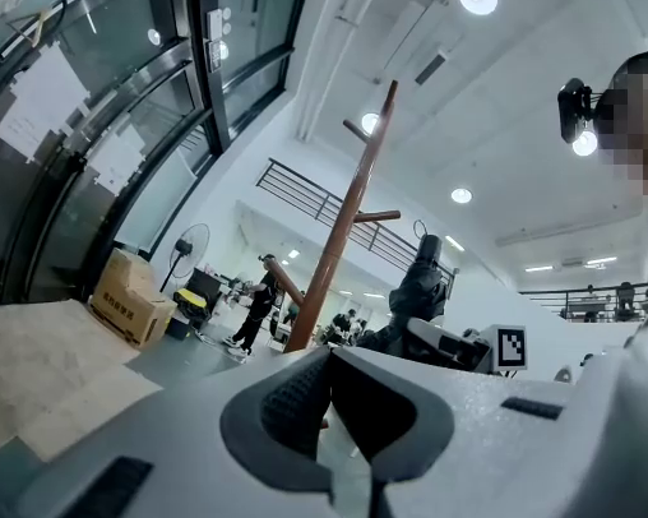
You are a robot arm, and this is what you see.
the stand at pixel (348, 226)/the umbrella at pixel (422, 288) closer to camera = umbrella
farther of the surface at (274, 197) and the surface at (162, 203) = surface at (274, 197)
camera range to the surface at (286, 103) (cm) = 290
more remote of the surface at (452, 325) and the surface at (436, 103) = surface at (452, 325)
